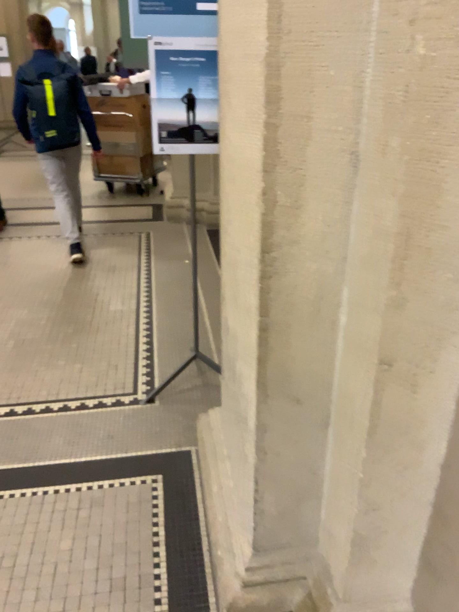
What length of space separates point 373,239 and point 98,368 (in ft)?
6.73

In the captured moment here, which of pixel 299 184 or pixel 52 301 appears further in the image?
pixel 52 301

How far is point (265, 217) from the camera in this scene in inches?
38.8

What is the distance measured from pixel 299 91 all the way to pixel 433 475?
2.65 ft

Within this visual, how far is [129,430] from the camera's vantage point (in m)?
2.24

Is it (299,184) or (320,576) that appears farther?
(320,576)

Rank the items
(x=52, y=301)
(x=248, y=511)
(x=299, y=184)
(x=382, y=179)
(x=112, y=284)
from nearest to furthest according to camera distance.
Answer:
(x=382, y=179) → (x=299, y=184) → (x=248, y=511) → (x=52, y=301) → (x=112, y=284)

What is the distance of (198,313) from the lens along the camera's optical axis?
2342mm

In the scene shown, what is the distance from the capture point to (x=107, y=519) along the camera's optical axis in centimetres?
179

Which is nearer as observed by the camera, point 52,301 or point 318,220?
point 318,220

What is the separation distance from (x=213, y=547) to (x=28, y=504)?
2.41ft

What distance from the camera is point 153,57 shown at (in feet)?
6.34

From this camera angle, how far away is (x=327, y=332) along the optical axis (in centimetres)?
109

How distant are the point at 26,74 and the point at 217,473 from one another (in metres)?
3.29

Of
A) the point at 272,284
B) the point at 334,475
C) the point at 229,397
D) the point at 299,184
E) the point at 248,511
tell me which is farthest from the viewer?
the point at 229,397

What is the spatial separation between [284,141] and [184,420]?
1.63 m

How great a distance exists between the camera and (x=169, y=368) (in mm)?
2654

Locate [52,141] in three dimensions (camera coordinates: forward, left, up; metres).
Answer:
(3.69, 1.28, 1.17)

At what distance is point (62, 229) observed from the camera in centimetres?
415

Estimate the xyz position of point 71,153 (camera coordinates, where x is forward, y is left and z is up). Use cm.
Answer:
(392, 121, 116)

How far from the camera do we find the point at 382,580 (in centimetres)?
120

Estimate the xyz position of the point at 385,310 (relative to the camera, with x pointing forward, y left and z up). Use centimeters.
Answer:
(89, -27, -1)

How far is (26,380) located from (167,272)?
1520 millimetres
